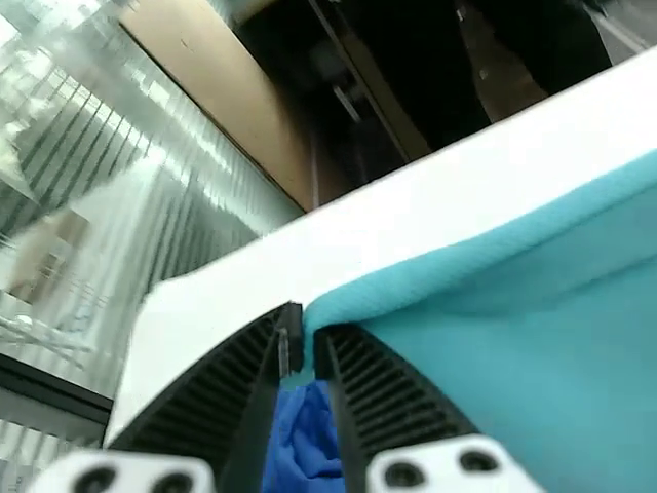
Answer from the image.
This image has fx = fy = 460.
Can you tell how far the spot at (153, 280) is from the camera? [millimetres] A rough figure will do. Leave out the unit.
=> 903
Find which of the spot at (312, 152) and the spot at (90, 317) lies farther from the camera.
=> spot at (312, 152)
What's the straight distance from the spot at (304, 65) over to the spot at (153, 280)? [millimetres] A rough figure will do. Leave out the unit.
=> 1474
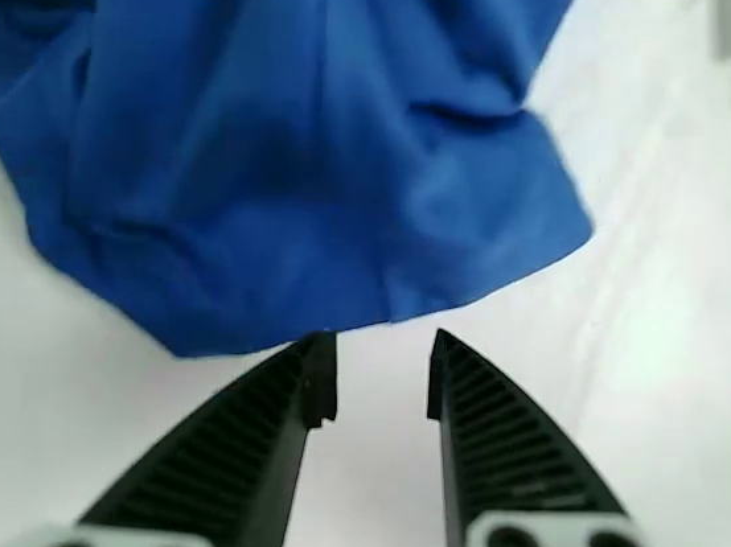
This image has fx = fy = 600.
Can you tell how far the spot at (380, 315) is from the camera? [millimetres] A rough figure will do. Leave out the unit.
=> 192
Find which of the spot at (415, 94) and the spot at (403, 506) lies farther from the camera.
=> spot at (403, 506)
What's the straight distance from the spot at (380, 315) over to the spot at (461, 465)? [millimetres] A rough figure will do. Leave out the unit.
=> 101
